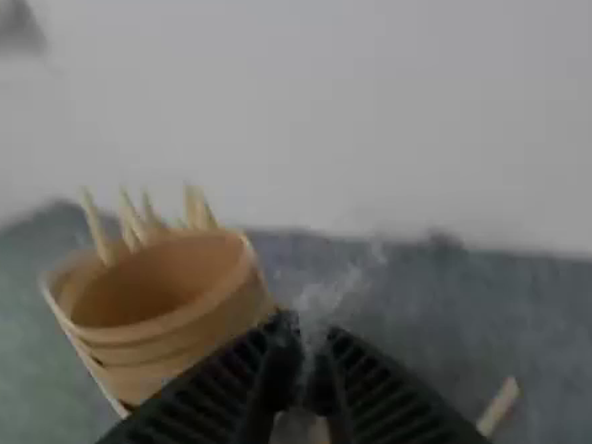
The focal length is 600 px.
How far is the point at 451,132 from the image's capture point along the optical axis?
48.3cm

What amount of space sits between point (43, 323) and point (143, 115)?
0.728 ft

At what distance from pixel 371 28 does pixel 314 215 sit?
8.25 inches

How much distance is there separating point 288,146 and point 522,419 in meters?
0.315

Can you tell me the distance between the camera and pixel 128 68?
593mm

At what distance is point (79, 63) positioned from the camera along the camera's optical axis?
2.014 ft

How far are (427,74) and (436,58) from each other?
0.050 feet

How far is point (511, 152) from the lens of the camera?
47.2cm

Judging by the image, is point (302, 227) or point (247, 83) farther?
point (302, 227)

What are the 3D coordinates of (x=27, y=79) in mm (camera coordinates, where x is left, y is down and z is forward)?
(287, -153, 662)

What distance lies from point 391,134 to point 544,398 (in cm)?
24.3

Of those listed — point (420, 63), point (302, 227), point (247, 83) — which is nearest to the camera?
point (420, 63)

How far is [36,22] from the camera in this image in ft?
1.978

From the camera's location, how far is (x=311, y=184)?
0.582 meters

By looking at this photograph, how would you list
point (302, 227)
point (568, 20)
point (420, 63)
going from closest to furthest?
point (568, 20) → point (420, 63) → point (302, 227)

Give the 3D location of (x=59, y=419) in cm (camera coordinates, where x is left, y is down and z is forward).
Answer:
(17.1, 14.3, 45.6)

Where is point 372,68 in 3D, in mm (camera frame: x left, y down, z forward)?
(-61, -122, 477)

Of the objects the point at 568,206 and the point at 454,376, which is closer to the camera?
the point at 454,376

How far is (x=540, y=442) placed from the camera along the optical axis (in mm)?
337

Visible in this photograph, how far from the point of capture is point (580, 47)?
0.400 metres

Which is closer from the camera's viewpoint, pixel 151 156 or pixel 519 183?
pixel 519 183

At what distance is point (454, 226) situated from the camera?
54.3 centimetres

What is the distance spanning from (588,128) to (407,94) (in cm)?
13.7
